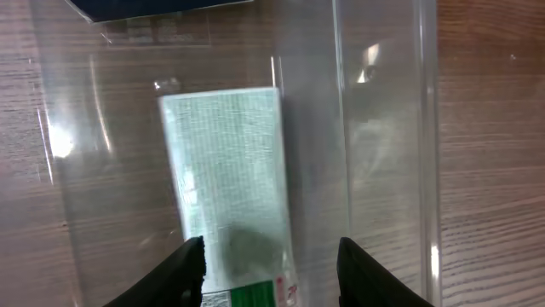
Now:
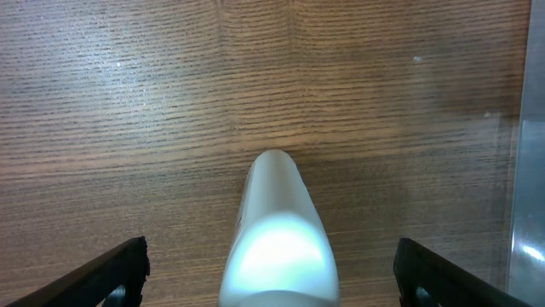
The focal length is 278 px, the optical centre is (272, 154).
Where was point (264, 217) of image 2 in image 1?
moved
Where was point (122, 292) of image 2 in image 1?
on the gripper
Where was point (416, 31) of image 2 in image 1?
out of view
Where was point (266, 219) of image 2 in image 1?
moved
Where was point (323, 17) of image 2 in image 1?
out of view
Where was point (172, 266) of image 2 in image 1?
out of view
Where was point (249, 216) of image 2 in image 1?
moved
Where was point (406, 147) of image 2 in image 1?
out of view
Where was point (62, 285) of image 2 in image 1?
on the gripper
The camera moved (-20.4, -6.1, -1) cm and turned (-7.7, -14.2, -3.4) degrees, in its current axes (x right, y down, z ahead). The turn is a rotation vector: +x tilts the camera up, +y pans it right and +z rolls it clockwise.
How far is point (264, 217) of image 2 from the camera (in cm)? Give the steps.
Same point in image 1: it moved, so can't triangulate
Estimated depth ≈ 6.8 cm
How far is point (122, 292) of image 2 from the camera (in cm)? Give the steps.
Same point in image 1: it moves with the camera, so can't triangulate
Estimated depth ≈ 8.2 cm
